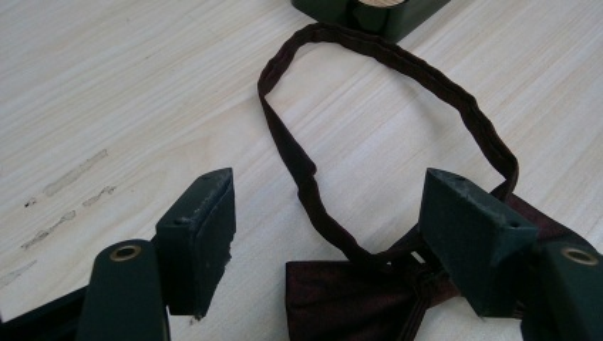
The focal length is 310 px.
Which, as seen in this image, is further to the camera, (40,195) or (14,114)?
(14,114)

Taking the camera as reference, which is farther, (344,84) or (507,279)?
(344,84)

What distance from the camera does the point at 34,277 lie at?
148 millimetres

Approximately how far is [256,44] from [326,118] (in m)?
0.08

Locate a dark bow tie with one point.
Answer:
(356, 299)

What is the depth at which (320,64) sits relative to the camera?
19.9cm

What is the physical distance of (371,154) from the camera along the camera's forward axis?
0.541ft

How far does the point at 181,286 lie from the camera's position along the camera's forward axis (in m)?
0.07

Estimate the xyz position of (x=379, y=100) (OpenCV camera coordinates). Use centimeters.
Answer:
(4.5, -4.2, 18.1)

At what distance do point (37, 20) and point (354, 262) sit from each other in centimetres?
30.9

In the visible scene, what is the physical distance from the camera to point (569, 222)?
140 millimetres

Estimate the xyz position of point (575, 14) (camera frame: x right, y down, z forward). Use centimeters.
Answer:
(17.9, -10.2, 20.1)

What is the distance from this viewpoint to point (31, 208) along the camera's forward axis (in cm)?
16.7

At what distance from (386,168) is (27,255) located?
187 mm

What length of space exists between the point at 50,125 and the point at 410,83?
8.90 inches

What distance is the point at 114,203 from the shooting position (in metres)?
0.16

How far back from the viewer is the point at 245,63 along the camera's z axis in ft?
0.67

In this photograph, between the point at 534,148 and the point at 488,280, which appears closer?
the point at 488,280
